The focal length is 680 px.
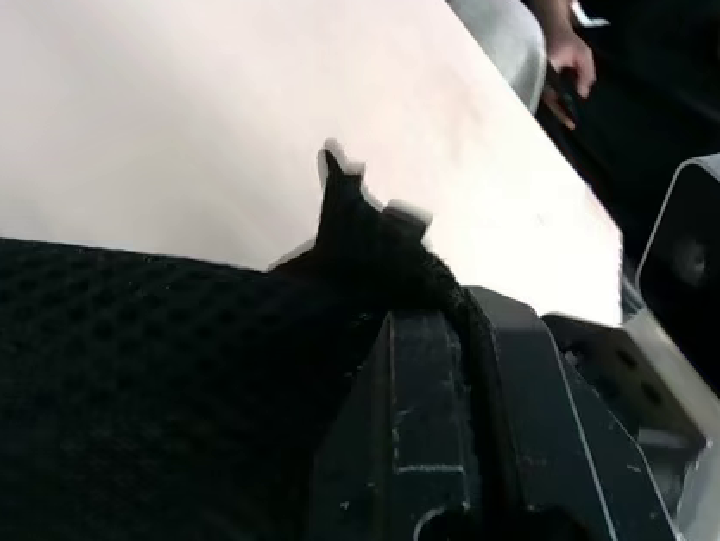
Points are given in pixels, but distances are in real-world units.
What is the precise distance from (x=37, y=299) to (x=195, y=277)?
25 millimetres

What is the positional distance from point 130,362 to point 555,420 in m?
0.066

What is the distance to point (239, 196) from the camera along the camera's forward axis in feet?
0.931

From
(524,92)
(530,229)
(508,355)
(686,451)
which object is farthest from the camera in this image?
(524,92)

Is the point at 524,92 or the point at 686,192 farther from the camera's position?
the point at 524,92

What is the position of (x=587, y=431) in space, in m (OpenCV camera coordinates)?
(0.023, 0.016, 0.066)

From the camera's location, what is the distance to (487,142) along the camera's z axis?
1.668 ft

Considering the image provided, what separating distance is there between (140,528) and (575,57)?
1060mm

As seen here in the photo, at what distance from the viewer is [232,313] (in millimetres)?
105

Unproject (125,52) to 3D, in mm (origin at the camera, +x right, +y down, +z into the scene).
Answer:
(-95, -88, 279)

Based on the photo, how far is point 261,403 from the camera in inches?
4.03

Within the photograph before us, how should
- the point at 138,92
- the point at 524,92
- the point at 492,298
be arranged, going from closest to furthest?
the point at 492,298 → the point at 138,92 → the point at 524,92

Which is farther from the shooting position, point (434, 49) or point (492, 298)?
point (434, 49)

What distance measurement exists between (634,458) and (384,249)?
0.047m

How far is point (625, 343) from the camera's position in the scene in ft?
0.489

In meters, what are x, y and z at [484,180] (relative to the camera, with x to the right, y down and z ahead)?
(0.087, -0.062, 0.471)

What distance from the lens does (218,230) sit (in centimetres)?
26.6

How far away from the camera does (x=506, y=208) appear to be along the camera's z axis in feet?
1.555

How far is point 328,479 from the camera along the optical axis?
6.3 cm

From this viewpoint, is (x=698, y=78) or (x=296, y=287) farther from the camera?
(x=698, y=78)

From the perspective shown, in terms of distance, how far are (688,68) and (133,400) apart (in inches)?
41.58

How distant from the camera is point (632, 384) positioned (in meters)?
0.143
